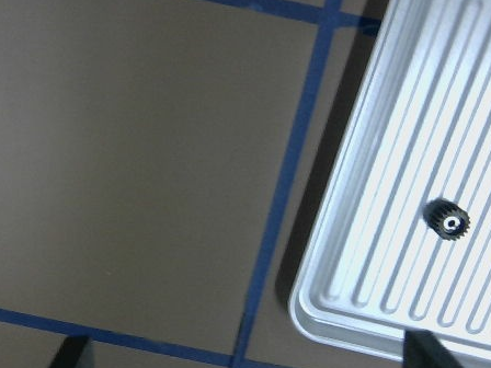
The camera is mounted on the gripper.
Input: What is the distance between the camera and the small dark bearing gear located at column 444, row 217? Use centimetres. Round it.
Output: 31cm.
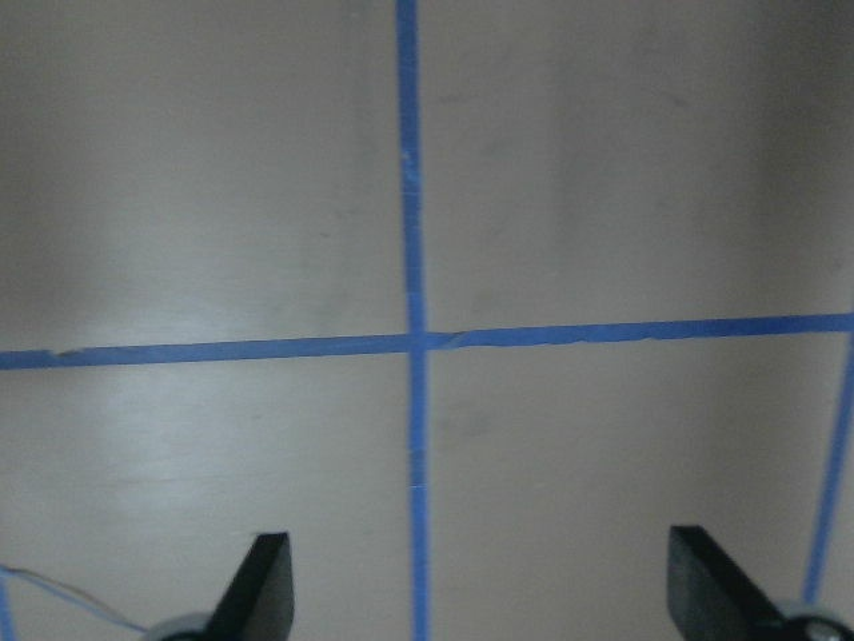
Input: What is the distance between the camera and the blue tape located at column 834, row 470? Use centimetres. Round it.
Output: 36cm.
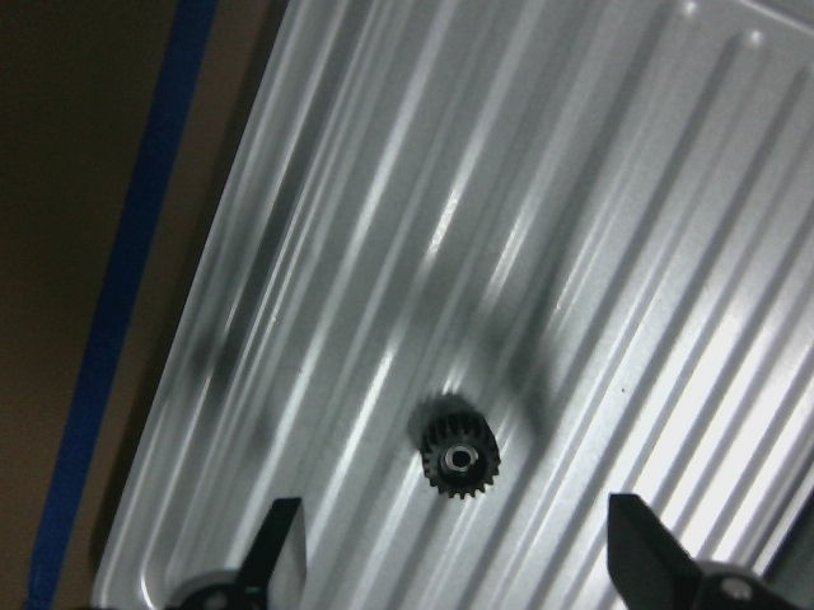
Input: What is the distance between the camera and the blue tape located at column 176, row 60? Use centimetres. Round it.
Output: 15cm.
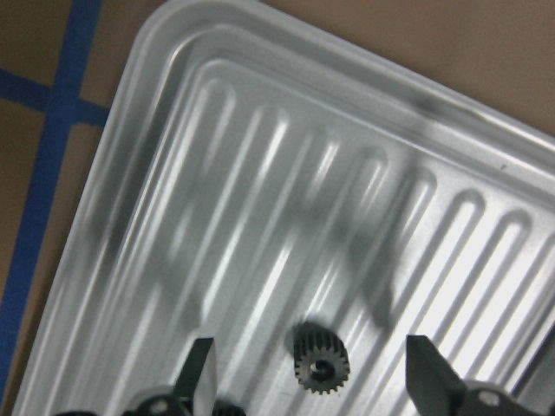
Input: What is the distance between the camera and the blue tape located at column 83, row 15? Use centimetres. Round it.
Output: 14cm.
